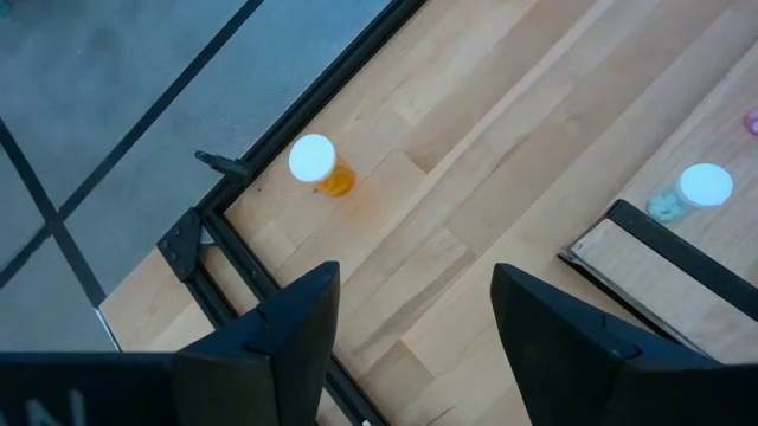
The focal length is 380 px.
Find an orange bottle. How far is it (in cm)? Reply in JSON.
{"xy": [320, 167], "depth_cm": 34.6}
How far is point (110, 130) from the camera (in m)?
1.73
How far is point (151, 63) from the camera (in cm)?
174.0
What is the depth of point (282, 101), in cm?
149.6
